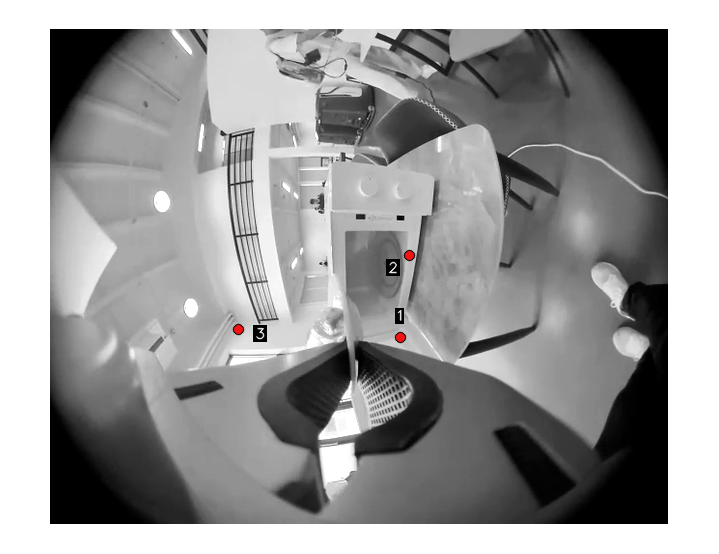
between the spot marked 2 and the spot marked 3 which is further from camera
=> the spot marked 3
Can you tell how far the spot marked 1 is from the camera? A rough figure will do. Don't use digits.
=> four hundred three millimetres
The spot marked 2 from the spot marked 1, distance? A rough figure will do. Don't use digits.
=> two hundred forty-one millimetres
